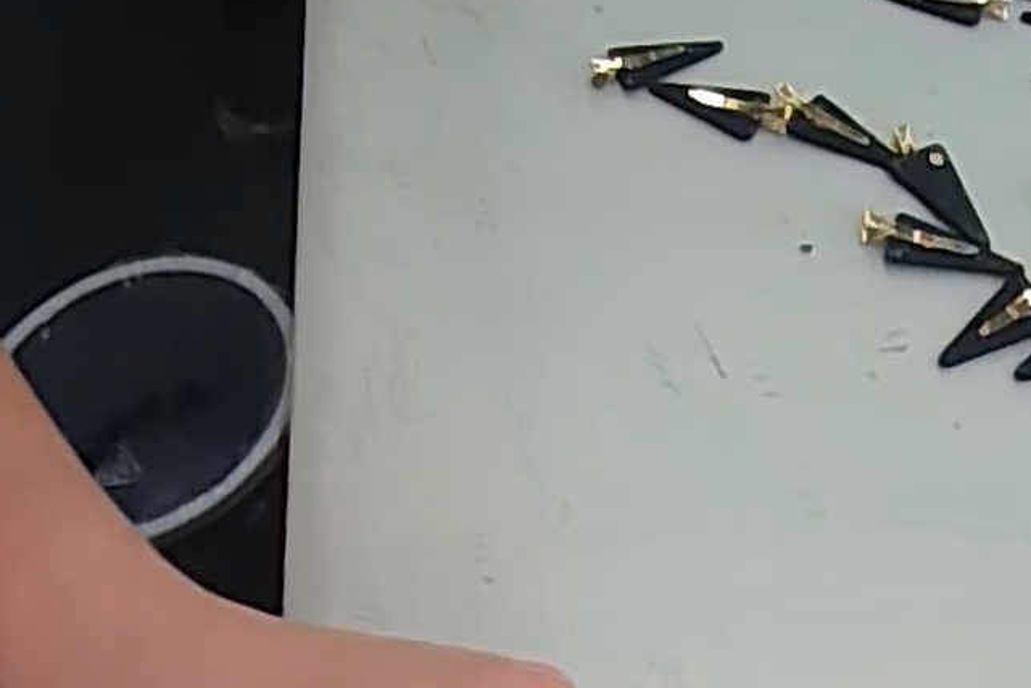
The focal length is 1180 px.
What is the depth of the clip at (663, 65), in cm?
51.1
